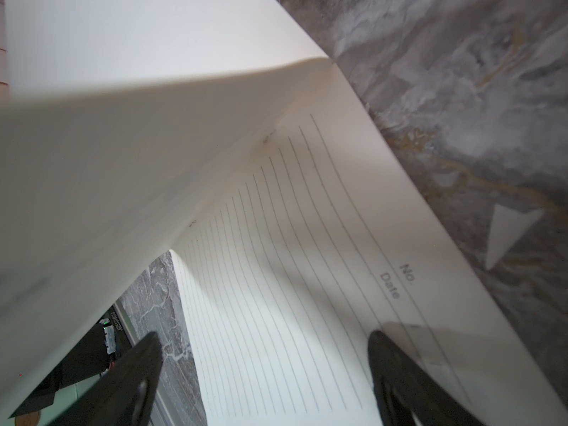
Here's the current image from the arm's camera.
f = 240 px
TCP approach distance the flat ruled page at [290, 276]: 3.8 centimetres.
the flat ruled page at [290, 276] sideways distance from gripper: Right: 1.2 centimetres.
